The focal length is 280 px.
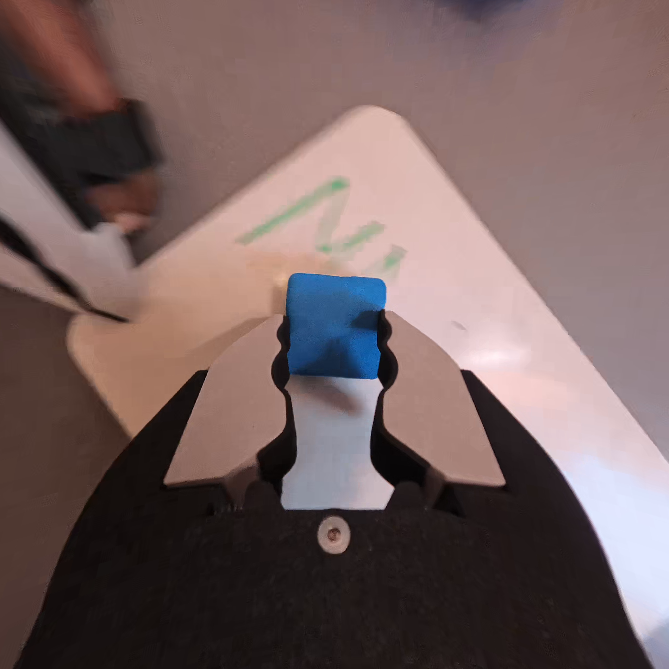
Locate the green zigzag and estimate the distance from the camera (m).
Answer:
[325, 224], 0.164 m

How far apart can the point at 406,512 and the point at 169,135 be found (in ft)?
0.714

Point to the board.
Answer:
(453, 290)

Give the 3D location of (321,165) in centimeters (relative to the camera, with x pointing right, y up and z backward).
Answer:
(-0.8, 9.8, -16.6)

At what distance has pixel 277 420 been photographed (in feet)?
0.246

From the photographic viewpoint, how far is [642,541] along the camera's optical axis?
6.19 inches

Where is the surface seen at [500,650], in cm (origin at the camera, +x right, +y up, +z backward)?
(2.2, -4.2, -3.8)

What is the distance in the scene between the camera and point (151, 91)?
16.7cm

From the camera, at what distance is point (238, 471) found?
6.3 centimetres

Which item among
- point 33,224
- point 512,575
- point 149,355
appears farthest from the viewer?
point 149,355

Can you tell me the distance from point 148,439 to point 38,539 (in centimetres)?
16.5

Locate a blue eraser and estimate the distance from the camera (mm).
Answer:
(334,326), 138 mm

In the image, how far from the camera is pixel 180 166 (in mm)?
165

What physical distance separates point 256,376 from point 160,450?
1.24 inches

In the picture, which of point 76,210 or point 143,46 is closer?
point 76,210

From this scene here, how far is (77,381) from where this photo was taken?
0.158m

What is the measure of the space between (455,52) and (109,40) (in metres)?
0.206

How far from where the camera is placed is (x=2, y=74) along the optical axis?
3.07 inches

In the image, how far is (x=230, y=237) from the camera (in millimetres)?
163

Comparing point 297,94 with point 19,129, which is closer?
point 19,129
